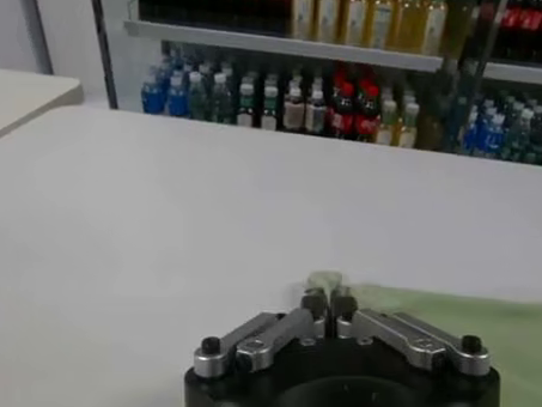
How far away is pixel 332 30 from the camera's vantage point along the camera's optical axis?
3.351ft

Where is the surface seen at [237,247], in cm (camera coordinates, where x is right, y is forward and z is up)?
(-2.1, 25.3, -2.8)

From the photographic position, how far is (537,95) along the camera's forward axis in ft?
3.708

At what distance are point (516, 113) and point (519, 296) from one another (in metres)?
1.060

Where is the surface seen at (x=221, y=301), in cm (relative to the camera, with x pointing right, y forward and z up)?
(-2.6, 21.6, -5.3)

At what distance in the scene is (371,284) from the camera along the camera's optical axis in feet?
0.760

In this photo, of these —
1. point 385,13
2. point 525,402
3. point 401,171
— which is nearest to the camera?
point 525,402

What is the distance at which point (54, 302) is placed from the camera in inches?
8.33

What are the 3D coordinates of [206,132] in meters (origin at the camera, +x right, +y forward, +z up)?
(-0.061, 0.388, 0.069)

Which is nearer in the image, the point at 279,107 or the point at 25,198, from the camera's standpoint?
the point at 25,198

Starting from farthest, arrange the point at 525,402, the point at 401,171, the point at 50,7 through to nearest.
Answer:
1. the point at 50,7
2. the point at 401,171
3. the point at 525,402

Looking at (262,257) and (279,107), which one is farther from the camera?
(279,107)

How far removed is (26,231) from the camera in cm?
25.6

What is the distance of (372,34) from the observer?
3.315 feet

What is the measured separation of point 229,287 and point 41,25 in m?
1.926

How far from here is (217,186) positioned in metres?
0.310

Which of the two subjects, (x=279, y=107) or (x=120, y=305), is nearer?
(x=120, y=305)

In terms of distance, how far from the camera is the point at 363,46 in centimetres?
102.7

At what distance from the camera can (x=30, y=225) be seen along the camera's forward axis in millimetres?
262

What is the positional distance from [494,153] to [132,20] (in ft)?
3.534

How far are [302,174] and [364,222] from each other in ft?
0.250

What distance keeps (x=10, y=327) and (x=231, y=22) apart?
1000 millimetres

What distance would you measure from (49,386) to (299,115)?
40.24 inches
